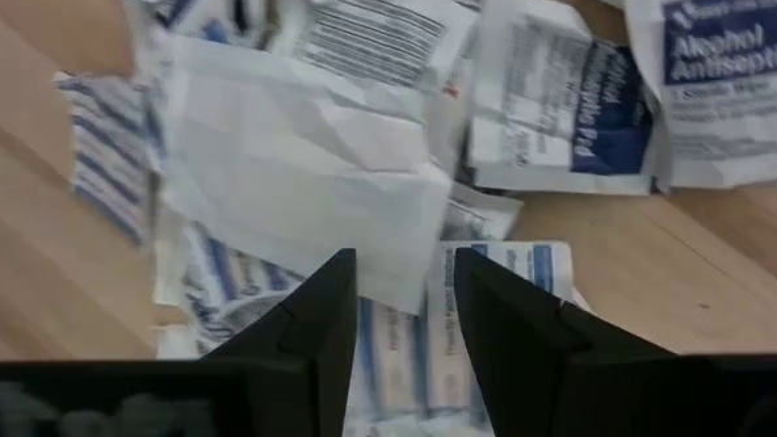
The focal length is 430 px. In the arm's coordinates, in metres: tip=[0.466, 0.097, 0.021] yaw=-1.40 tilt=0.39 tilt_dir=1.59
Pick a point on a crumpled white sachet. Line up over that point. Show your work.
Crumpled white sachet: pixel (290, 173)
Where the gripper would land: (425, 257)
Error right in the picture ≈ -0.041 m
Error up in the picture ≈ 0.020 m
Picture right, in the arm's axes = (cos(yaw), sin(yaw)) = (cos(-1.40), sin(-1.40)) = (0.170, -0.985)
Picture up, in the arm's axes = (-sin(yaw), cos(yaw)) = (0.985, 0.170)
Move = error right × picture right + error up × picture up = -0.041 × (0.170, -0.985) + 0.020 × (0.985, 0.170) = (0.013, 0.044) m
Goal = tip + move = (0.466, 0.097) + (0.013, 0.044) = (0.479, 0.141) m
Distance to move = √(0.013² + 0.044²) = 0.046 m
Lined up to begin with (within 0.02 m)? 0.046 ≥ 0.02, so no
